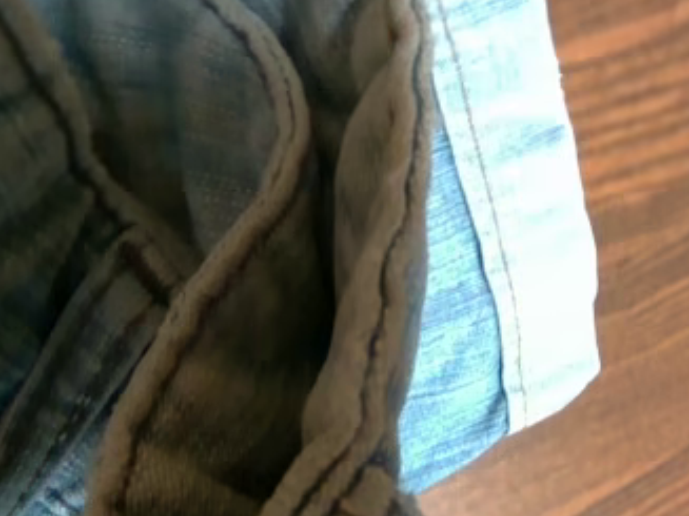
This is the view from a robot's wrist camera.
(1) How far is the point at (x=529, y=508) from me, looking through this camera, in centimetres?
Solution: 25.3 cm
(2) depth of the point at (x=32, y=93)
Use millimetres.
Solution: 175 mm
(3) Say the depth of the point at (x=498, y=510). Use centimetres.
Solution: 24.9 cm
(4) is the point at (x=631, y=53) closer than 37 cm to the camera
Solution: yes
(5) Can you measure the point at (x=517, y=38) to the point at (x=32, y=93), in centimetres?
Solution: 13.1 cm
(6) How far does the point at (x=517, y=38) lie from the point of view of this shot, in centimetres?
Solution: 19.5 cm
